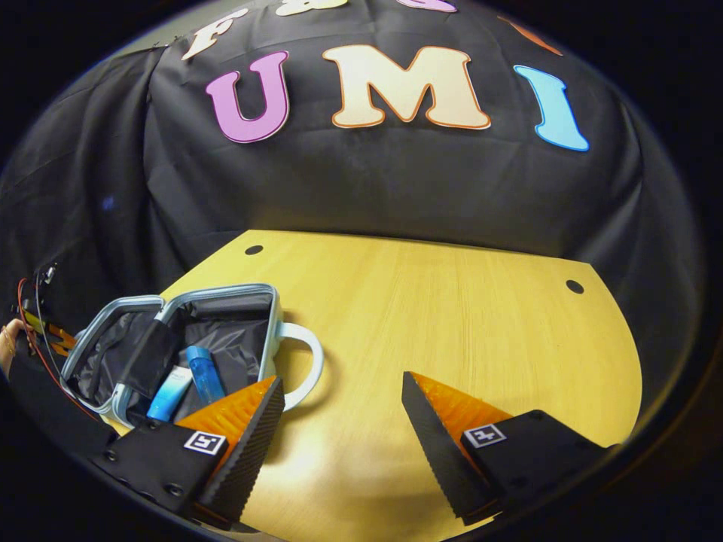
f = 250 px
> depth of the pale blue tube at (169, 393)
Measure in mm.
Approx. 213 mm
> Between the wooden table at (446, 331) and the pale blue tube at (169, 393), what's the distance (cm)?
Approx. 43.9 cm
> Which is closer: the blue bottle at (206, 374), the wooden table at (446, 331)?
The blue bottle
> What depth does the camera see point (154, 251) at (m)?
Approx. 0.778 m
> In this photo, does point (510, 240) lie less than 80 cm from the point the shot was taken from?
Yep
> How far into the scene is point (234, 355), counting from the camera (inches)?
Approx. 12.2 in
